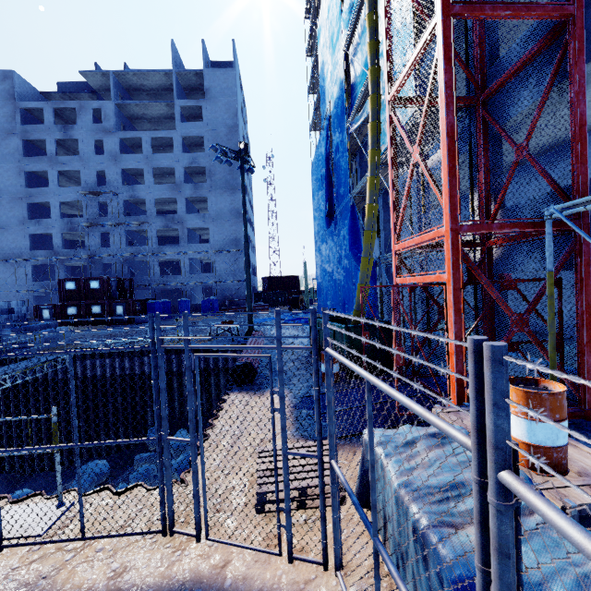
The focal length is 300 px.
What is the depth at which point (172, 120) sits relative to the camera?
4303 cm

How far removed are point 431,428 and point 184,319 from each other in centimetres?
352

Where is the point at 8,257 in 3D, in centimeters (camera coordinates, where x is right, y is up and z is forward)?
(-3690, 493, 3803)

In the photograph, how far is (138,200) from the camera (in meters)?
41.2

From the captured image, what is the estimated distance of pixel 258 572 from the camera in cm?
310

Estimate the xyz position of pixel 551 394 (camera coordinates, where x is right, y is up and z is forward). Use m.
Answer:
(2.70, -1.05, 3.11)

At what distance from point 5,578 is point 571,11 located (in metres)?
12.0

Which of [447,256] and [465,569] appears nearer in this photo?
[465,569]

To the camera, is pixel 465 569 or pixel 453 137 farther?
pixel 453 137

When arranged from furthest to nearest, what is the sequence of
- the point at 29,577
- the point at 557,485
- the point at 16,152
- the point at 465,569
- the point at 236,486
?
the point at 16,152 → the point at 236,486 → the point at 29,577 → the point at 557,485 → the point at 465,569

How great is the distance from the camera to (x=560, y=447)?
3.12 meters

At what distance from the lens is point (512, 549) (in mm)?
930

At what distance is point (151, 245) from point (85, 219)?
9124 millimetres

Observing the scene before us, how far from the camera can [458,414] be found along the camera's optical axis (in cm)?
472

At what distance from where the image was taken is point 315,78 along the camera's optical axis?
1182 inches

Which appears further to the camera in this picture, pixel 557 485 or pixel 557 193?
pixel 557 193

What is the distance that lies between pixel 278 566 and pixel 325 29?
28.2 meters

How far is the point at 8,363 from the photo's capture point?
15.7 m

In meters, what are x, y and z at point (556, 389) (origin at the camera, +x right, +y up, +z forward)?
(2.99, -1.07, 3.39)

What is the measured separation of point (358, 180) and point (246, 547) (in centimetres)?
2122

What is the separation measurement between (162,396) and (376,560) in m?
2.71

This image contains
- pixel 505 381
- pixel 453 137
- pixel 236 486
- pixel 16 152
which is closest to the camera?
pixel 505 381

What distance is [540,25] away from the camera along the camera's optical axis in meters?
6.71
